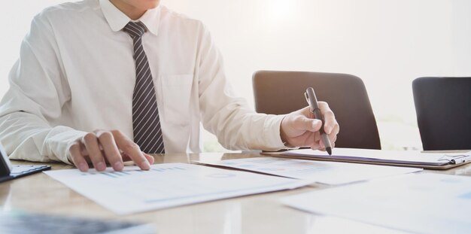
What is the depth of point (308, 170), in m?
0.673
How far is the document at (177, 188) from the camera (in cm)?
50.1
